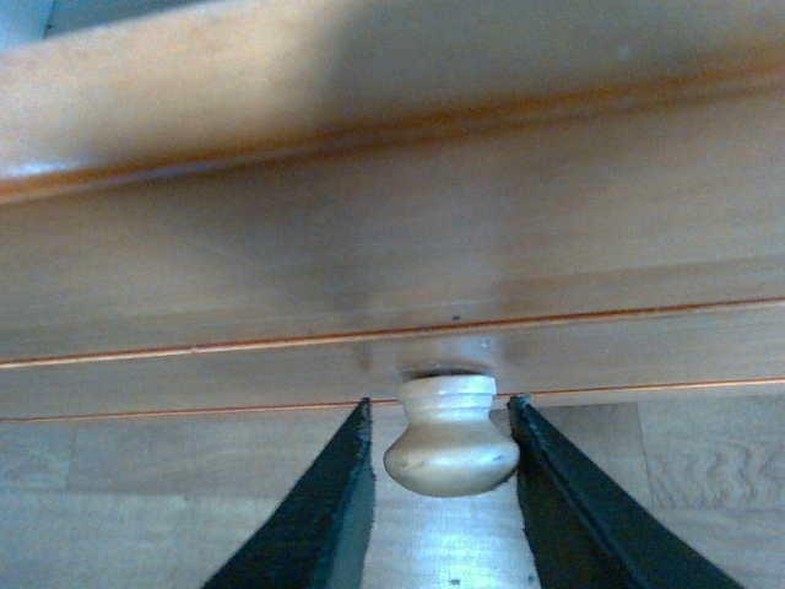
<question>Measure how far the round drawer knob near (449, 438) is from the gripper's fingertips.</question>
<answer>Roughly 1.4 cm</answer>
